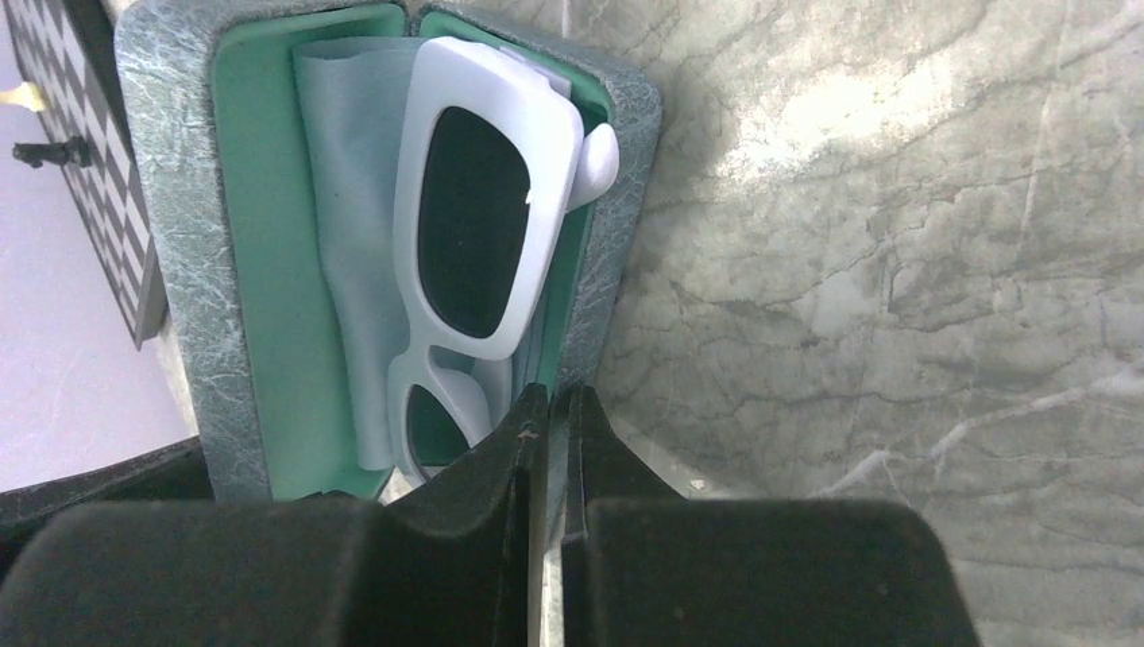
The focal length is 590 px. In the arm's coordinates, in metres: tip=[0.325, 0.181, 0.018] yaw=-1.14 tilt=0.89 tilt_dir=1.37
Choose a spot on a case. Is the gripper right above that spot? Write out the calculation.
Case: pixel (200, 50)
Where the gripper would land: (589, 380)
Offset right in the picture ~ -0.006 m
Offset up in the picture ~ 0.079 m
Picture right, in the arm's axes = (cos(yaw), sin(yaw)) = (cos(-1.14), sin(-1.14)) = (0.418, -0.909)
Picture up, in the arm's axes = (-sin(yaw), cos(yaw)) = (0.909, 0.418)
Move = offset right * picture right + offset up * picture up = -0.006 * (0.418, -0.909) + 0.079 * (0.909, 0.418) = (0.069, 0.038) m
Target = tip + move = (0.325, 0.181) + (0.069, 0.038) = (0.394, 0.219) m
Distance to move = sqrt(0.069**2 + 0.038**2) = 0.079 m
Lined up (within 0.02 m)? 0.079 >= 0.02, so no
